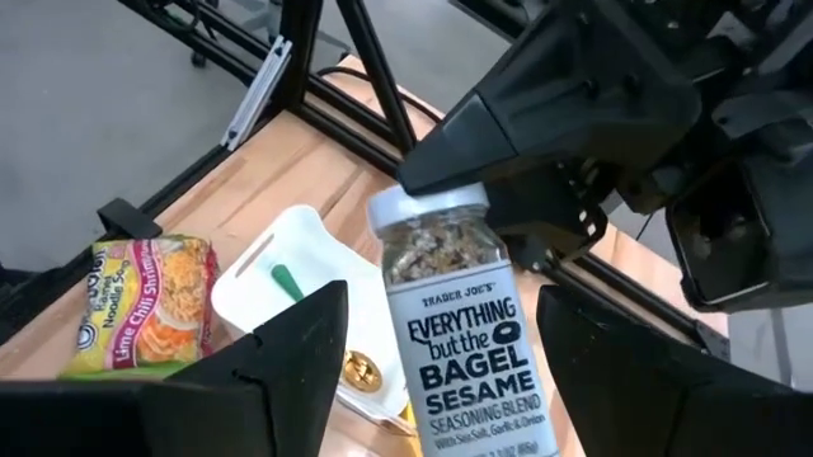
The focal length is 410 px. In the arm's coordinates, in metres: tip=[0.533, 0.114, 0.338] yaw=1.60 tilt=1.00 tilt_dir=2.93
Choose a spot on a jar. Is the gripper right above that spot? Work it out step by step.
Jar: pixel (464, 331)
Spot straight below the gripper: (415, 329)
Offset right in the picture ≈ 0.015 m
Offset up in the picture ≈ 0.000 m
Picture right, in the arm's axes = (cos(yaw), sin(yaw)) = (cos(1.60), sin(1.60)) = (-0.029, 1.000)
Picture up, in the arm's axes = (-sin(yaw), cos(yaw)) = (-1.000, -0.029)
Move = offset right × picture right + offset up × picture up = 0.015 × (-0.029, 1.000) + 0.000 × (-1.000, -0.029) = (0.000, 0.015) m
Target = tip + move = (0.533, 0.114) + (0.000, 0.015) = (0.533, 0.129) m
Length of the move = √(0.000² + 0.015²) = 0.015 m
Lined up (within 0.02 m)? 0.015 < 0.02, so yes
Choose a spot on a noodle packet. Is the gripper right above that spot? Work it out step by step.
Noodle packet: pixel (140, 305)
Spot straight below the gripper: (415, 329)
Offset right in the picture ≈ -0.149 m
Offset up in the picture ≈ 0.102 m
Picture right, in the arm's axes = (cos(yaw), sin(yaw)) = (cos(1.60), sin(1.60)) = (-0.029, 1.000)
Picture up, in the arm's axes = (-sin(yaw), cos(yaw)) = (-1.000, -0.029)
Move = offset right × picture right + offset up × picture up = -0.149 × (-0.029, 1.000) + 0.102 × (-1.000, -0.029) = (-0.098, -0.152) m
Target = tip + move = (0.533, 0.114) + (-0.098, -0.152) = (0.435, -0.038) m
Length of the move = √((-0.098)² + (-0.152)²) = 0.181 m
Lined up (within 0.02 m)? 0.181 ≥ 0.02, so no
